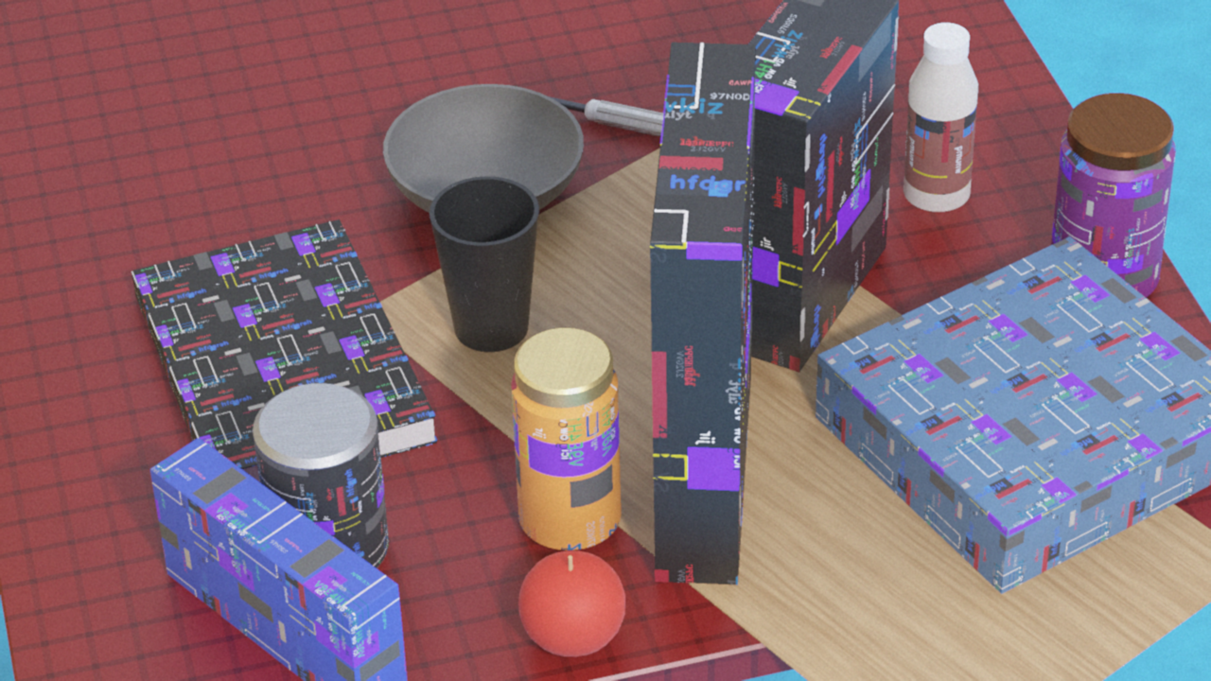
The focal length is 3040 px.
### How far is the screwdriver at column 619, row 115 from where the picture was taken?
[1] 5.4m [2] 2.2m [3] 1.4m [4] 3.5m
[2]

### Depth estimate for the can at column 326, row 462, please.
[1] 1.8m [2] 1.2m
[1]

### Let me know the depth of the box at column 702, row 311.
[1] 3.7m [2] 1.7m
[2]

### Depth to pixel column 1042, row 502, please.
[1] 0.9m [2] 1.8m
[2]

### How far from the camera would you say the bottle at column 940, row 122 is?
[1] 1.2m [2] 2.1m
[2]

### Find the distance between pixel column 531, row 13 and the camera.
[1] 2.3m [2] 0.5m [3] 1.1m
[1]

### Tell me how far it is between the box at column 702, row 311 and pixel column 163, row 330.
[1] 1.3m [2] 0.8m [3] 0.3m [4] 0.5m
[4]

